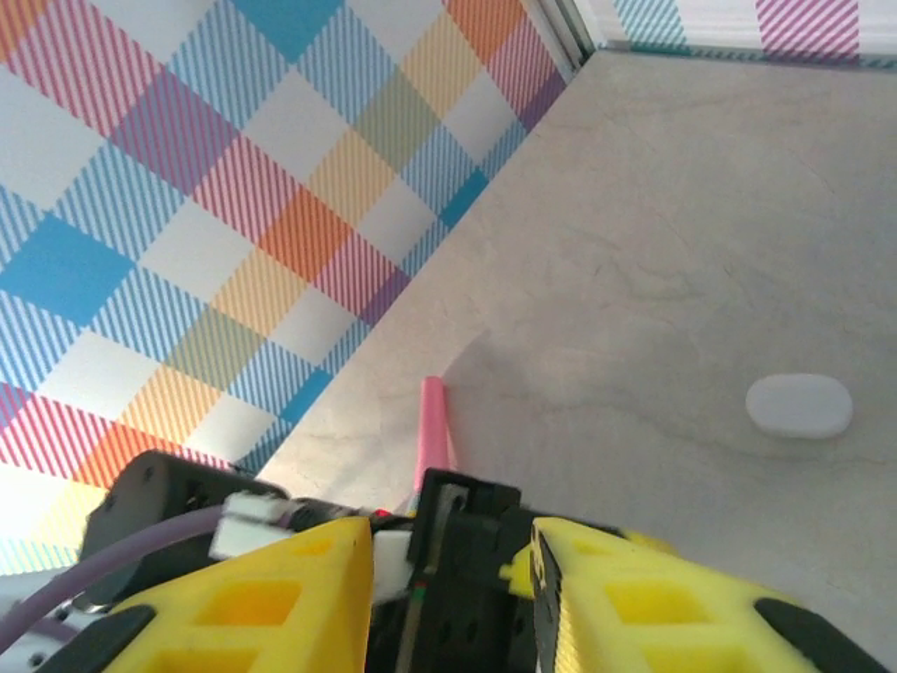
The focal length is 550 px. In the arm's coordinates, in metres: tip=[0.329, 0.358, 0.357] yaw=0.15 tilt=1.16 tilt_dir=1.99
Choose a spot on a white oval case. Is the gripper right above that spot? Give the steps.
White oval case: pixel (799, 407)
Spot straight below the gripper: below the image
Offset right in the image ≈ 0.075 m
Offset up in the image ≈ 0.144 m
Image right, in the arm's axes = (cos(yaw), sin(yaw)) = (cos(0.15), sin(0.15)) = (0.989, 0.149)
Image up, in the arm's axes = (-sin(yaw), cos(yaw)) = (-0.149, 0.989)
Move = offset right * image right + offset up * image up = 0.075 * (0.989, 0.149) + 0.144 * (-0.149, 0.989) = (0.053, 0.154) m
Goal = tip + move = (0.329, 0.358) + (0.053, 0.154) = (0.382, 0.512) m
Distance to move = sqrt(0.053^2 + 0.154^2) = 0.163 m
Lined up (within 0.02 m)? 0.163 >= 0.02, so no
